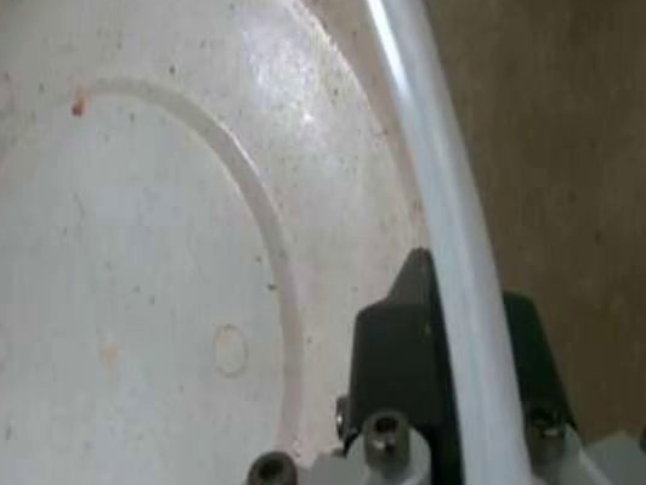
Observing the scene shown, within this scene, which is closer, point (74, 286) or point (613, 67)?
point (74, 286)

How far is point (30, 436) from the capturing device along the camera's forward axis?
0.196 m

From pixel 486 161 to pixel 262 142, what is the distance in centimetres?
60.1

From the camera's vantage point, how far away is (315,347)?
0.574 ft

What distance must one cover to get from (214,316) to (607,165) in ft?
2.038

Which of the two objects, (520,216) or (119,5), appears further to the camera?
(520,216)

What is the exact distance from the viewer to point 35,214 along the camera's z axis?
19.8 centimetres

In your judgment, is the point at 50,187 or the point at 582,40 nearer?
the point at 50,187

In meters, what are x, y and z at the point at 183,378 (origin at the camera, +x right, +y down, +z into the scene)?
(-0.041, 0.031, 0.184)

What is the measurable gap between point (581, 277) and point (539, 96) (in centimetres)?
17.4

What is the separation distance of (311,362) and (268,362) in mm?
13

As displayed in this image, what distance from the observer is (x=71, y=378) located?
194 millimetres

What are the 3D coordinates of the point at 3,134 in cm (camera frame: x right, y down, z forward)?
(-10.1, -2.6, 20.0)

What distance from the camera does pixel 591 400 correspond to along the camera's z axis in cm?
71.3

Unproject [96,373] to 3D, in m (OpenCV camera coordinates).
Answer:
(-0.069, 0.031, 0.192)

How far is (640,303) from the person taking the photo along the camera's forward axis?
0.673 meters

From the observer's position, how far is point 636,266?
2.199 feet

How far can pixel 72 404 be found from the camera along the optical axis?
19.3 centimetres

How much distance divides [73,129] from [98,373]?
5.8 cm

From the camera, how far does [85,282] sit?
0.193 metres

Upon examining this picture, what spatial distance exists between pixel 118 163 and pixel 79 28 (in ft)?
0.113
